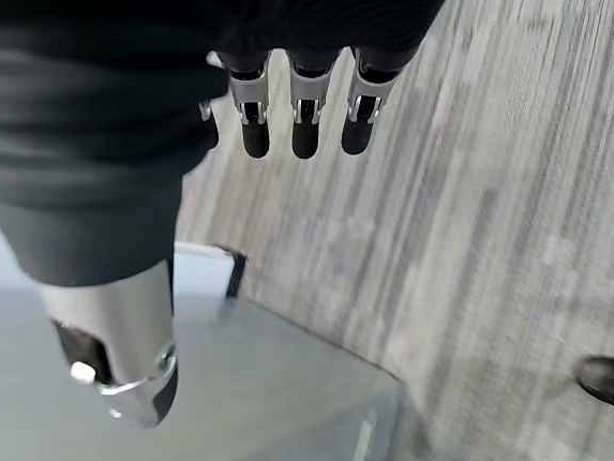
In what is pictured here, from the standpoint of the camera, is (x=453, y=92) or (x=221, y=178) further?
(x=221, y=178)

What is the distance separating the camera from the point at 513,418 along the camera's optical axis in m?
0.560

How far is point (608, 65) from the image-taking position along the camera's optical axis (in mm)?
577

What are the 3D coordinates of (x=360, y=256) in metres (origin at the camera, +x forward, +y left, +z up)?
(0.760, -0.117, -0.058)

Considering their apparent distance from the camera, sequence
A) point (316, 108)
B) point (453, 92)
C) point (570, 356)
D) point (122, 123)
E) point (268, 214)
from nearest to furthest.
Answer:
point (122, 123), point (316, 108), point (570, 356), point (453, 92), point (268, 214)

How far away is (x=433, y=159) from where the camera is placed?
2.321ft

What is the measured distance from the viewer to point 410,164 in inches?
28.80

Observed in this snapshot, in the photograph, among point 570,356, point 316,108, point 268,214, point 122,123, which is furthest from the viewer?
point 268,214

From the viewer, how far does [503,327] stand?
0.591 metres

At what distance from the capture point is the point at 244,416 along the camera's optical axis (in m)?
0.378

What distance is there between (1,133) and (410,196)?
72.2 centimetres

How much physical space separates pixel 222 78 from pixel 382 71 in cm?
6.0

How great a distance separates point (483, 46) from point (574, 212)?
1.183ft

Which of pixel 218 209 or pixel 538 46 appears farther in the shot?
pixel 218 209

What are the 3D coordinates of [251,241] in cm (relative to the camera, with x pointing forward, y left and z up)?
(97.2, 16.4, -3.2)

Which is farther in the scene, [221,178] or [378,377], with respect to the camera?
[221,178]

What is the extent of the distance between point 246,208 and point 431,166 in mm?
527

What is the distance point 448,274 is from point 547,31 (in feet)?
1.519

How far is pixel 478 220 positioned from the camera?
64.1 cm

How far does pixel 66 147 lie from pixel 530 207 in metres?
0.688

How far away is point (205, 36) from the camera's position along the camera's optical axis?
0.196 ft

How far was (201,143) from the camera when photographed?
0.072 metres

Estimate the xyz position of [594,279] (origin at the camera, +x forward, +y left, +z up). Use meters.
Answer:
(0.540, -0.431, -0.074)
